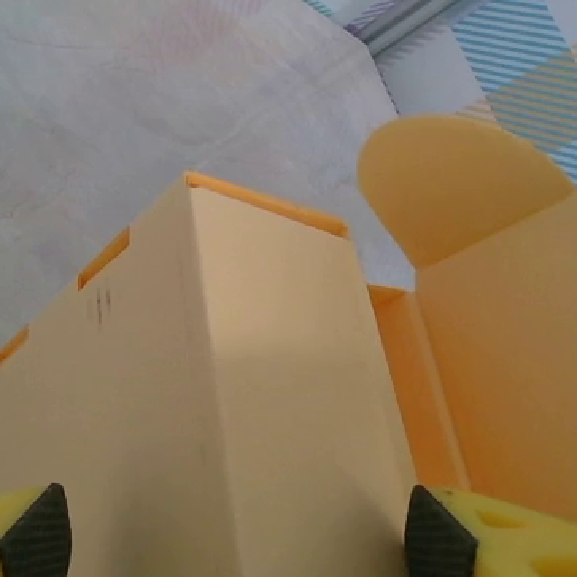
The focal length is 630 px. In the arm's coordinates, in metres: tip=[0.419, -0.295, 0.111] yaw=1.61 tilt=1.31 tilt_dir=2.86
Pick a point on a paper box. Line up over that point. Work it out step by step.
Paper box: at (210, 410)
Spot straight below the gripper: (237, 521)
Gap right in the image ≈ -0.015 m
Gap up in the image ≈ 0.009 m
Image right, in the arm's axes = (cos(yaw), sin(yaw)) = (cos(1.61), sin(1.61)) = (-0.039, 0.999)
Image up, in the arm's axes = (-sin(yaw), cos(yaw)) = (-0.999, -0.039)
Move = gap right · image right + gap up · image up = -0.015 · (-0.039, 0.999) + 0.009 · (-0.999, -0.039) = (-0.008, -0.015) m
New position = tip + move = (0.419, -0.295) + (-0.008, -0.015) = (0.411, -0.310) m
Distance to move = √((-0.008)² + (-0.015)²) = 0.017 m
Lined up before moving (within 0.02 m)? 0.017 < 0.02, so yes
